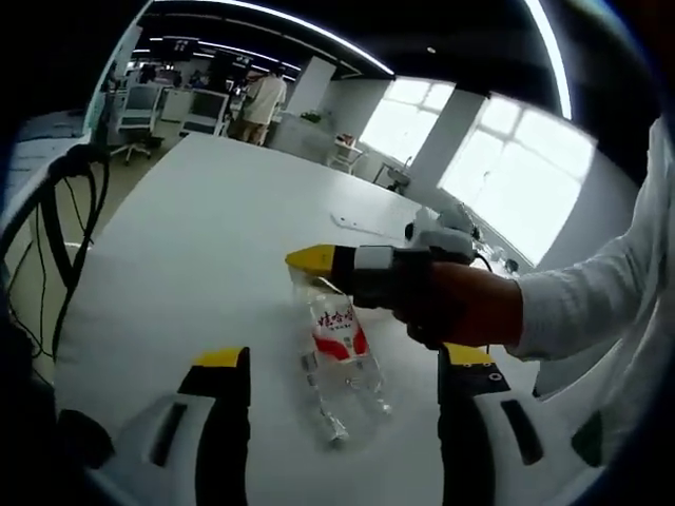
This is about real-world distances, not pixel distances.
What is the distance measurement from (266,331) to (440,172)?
3.19m

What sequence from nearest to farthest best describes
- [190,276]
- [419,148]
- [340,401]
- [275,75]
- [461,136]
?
1. [340,401]
2. [190,276]
3. [275,75]
4. [461,136]
5. [419,148]

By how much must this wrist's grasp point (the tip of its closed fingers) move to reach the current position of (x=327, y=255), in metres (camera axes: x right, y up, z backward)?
(-0.012, 0.047, -0.067)

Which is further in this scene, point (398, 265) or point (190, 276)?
point (190, 276)

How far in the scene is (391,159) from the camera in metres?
3.61

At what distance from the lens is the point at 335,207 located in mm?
603

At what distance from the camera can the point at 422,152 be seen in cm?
305.4

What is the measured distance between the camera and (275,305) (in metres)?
0.24

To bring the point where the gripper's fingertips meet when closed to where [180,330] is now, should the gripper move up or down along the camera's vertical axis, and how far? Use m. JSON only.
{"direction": "down", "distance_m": 0.022}

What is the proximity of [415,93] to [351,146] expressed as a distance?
1.69 meters

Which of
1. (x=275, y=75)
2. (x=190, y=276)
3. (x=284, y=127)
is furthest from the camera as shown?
(x=275, y=75)

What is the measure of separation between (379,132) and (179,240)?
451.2cm

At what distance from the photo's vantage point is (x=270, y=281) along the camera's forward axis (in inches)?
10.53

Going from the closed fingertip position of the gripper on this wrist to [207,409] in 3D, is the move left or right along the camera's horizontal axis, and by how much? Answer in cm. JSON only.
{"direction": "left", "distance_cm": 4.5}

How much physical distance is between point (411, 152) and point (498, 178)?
1581mm

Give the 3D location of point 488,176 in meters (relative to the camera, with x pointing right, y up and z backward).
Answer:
(1.812, 0.937, -2.251)

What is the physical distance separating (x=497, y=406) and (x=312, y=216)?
47.0 cm

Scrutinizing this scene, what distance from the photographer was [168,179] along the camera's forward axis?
32.4 cm

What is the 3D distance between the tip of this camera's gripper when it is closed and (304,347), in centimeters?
10.8

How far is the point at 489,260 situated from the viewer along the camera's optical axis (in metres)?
1.20

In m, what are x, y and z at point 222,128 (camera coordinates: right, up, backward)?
(-1.360, 1.367, -1.916)

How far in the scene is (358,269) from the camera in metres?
0.18

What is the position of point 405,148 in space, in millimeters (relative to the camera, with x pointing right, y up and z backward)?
(1046, 1769, -3426)

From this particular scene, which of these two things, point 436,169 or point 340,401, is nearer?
point 340,401

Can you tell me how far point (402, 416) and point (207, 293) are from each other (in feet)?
0.81

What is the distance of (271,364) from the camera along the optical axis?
179 millimetres

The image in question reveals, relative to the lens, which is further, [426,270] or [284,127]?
[284,127]
